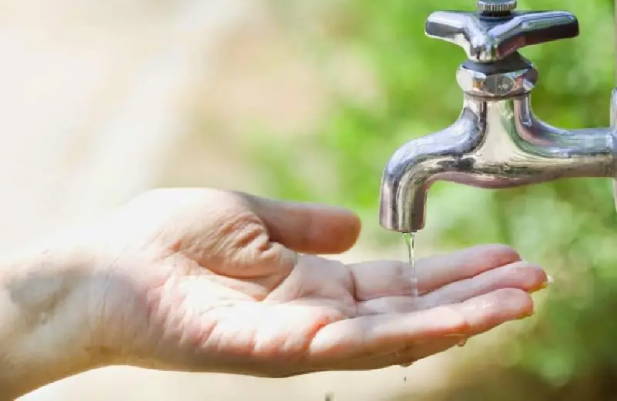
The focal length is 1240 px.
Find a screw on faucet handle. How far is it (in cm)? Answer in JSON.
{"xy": [499, 28], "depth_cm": 46.6}
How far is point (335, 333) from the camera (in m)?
0.55
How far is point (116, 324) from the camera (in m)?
0.58
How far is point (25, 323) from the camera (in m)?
0.59
